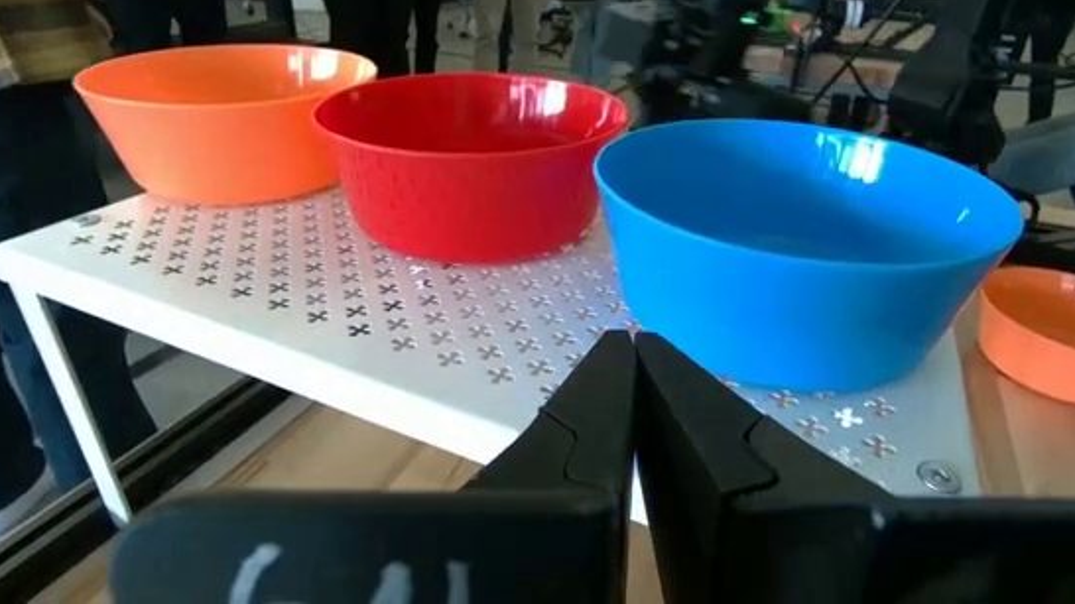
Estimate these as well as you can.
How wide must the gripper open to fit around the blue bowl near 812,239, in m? approximately 0.096 m
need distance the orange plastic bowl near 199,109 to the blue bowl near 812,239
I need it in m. approximately 0.238 m
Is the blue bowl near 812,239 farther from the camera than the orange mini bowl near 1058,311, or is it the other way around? the orange mini bowl
